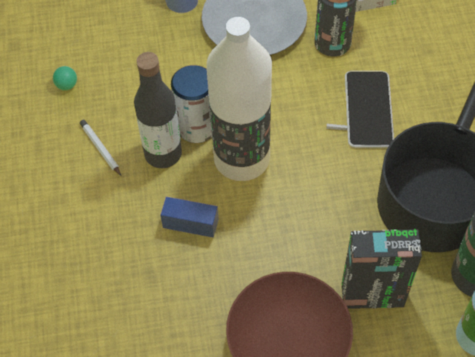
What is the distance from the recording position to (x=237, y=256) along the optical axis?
133.2 cm

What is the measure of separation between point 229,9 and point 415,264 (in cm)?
62.3

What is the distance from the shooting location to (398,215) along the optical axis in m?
1.289

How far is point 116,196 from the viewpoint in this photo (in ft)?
4.555

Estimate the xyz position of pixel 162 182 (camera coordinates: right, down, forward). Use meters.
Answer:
(-0.116, 0.006, 1.400)

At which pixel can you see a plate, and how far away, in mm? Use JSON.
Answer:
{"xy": [263, 18], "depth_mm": 1560}

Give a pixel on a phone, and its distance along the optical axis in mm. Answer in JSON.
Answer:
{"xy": [369, 109], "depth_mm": 1452}

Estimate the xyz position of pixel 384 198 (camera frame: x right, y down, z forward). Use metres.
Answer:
(0.212, 0.028, 1.310)

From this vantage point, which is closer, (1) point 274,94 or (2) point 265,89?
(2) point 265,89

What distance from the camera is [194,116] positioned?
136.8 cm

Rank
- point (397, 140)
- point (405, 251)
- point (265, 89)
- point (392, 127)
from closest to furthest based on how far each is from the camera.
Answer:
1. point (405, 251)
2. point (265, 89)
3. point (397, 140)
4. point (392, 127)

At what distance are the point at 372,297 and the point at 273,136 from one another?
1.065 feet

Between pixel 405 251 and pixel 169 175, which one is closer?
pixel 405 251

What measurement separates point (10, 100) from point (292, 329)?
1.982 ft

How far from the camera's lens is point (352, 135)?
56.17 inches

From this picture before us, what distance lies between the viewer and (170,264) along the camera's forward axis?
1327 millimetres

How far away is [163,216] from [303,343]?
0.273 meters

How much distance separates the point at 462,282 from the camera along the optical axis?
4.184 feet

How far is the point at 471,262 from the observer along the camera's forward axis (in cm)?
122.0
